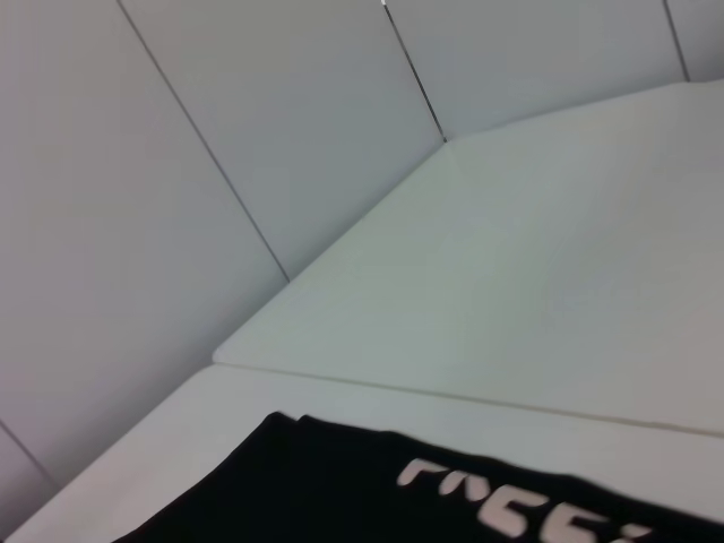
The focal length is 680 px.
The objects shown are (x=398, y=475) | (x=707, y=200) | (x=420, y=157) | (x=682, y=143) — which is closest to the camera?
(x=398, y=475)

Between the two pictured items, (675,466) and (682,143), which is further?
(682,143)

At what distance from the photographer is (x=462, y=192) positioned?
0.92m

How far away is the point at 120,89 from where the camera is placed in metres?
0.82

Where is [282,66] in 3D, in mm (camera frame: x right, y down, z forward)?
(-120, -288, 957)

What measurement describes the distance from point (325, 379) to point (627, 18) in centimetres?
58.7

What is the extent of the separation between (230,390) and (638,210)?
1.502 feet

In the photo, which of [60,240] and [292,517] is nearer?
[292,517]

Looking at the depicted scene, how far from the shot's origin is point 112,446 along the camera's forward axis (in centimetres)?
77.4

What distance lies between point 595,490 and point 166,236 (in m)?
0.62

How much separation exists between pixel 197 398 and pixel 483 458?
41.1 cm

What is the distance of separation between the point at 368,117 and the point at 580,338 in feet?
2.06

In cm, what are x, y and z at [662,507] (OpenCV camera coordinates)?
(15.6, 12.5, 36.9)

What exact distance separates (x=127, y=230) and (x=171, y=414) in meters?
0.23

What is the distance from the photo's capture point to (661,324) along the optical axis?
0.50 metres

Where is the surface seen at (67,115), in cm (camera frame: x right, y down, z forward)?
(-34.0, -17.7, 78.0)

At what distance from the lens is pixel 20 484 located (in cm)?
76.6

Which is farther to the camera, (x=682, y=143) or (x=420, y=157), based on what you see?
(x=420, y=157)

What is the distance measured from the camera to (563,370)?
0.50 meters

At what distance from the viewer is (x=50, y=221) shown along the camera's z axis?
0.78m

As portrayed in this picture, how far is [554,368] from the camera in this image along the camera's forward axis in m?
0.51

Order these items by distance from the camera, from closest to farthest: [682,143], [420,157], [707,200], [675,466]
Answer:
[675,466] → [707,200] → [682,143] → [420,157]

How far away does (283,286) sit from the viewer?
977 millimetres
